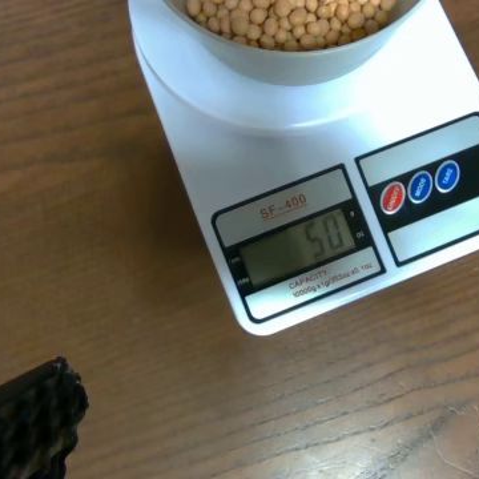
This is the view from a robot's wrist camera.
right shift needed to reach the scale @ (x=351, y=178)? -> yes
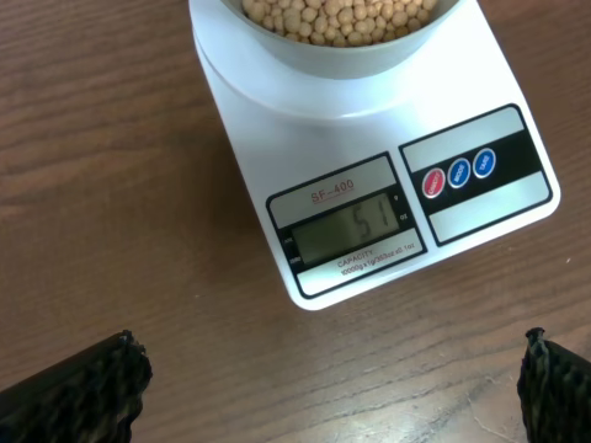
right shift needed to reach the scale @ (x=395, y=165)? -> yes
